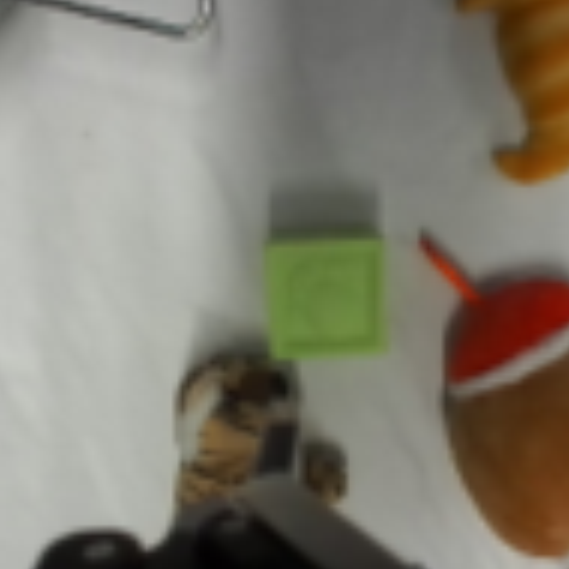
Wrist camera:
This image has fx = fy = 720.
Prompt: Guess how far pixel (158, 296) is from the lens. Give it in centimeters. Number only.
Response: 38.5

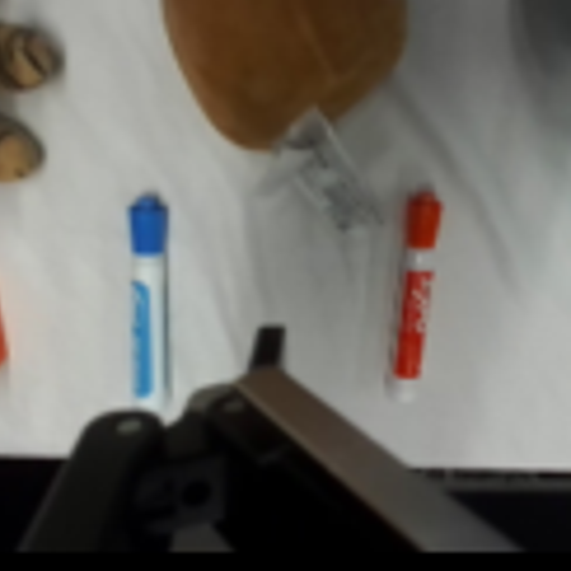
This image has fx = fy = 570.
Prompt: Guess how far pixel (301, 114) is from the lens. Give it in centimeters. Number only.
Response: 21.0

